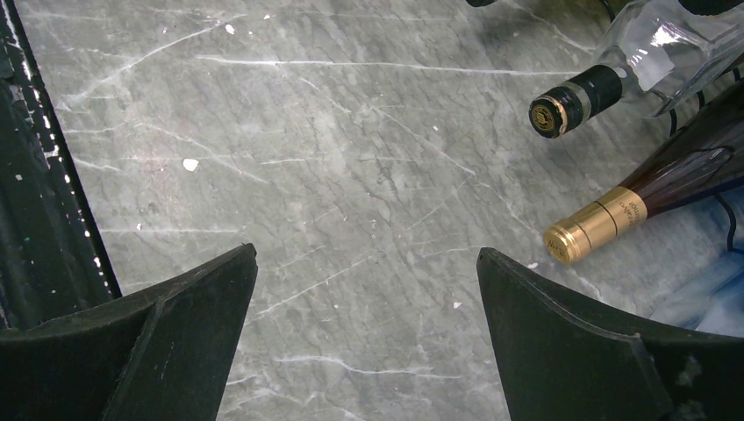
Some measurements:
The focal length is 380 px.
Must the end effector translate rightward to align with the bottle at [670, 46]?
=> yes
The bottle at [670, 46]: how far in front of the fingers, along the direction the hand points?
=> 151 millimeters
